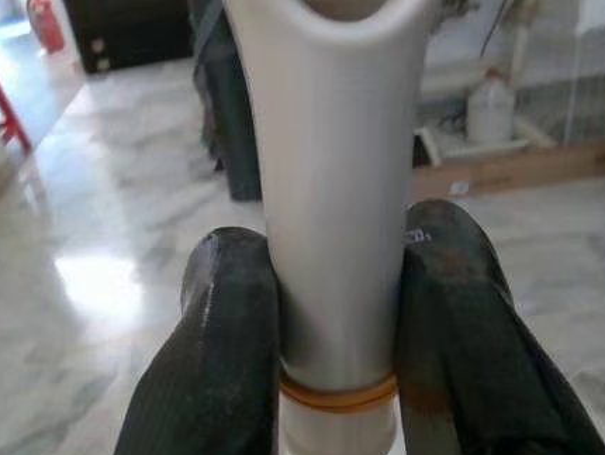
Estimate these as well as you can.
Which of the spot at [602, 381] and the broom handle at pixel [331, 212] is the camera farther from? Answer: The spot at [602, 381].
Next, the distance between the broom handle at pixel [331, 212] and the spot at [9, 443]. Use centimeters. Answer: Approx. 119.6 centimeters.
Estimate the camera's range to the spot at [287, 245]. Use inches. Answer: Approx. 3.2 inches.
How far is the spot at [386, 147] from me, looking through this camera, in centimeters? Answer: Approx. 7.3 centimeters.
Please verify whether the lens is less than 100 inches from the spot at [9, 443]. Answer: Yes.
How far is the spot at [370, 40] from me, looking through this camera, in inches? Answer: Approx. 2.4 inches.
